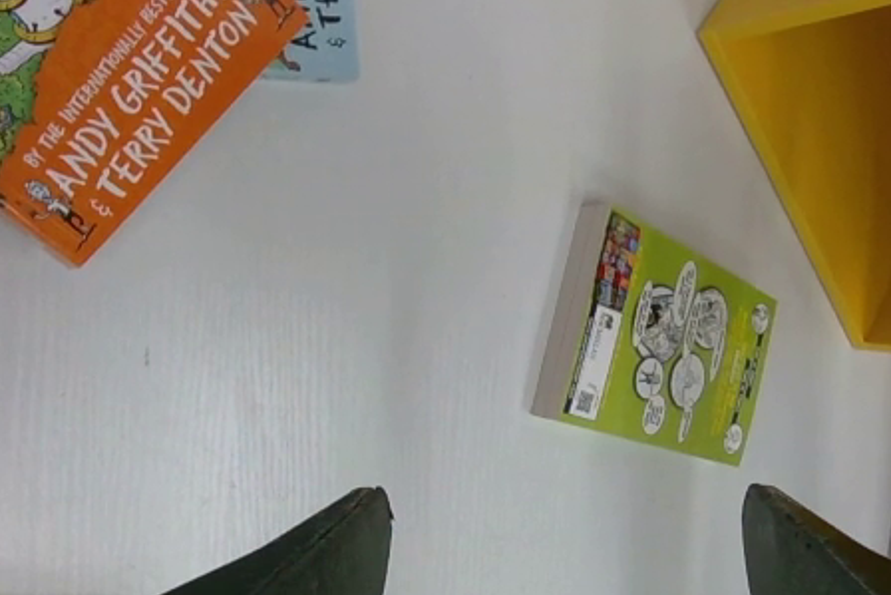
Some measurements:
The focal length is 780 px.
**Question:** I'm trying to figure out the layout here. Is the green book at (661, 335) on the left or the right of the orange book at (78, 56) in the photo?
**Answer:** right

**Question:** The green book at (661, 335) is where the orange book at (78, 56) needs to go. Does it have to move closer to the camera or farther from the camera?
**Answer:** farther

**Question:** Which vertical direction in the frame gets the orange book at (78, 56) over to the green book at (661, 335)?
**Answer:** down

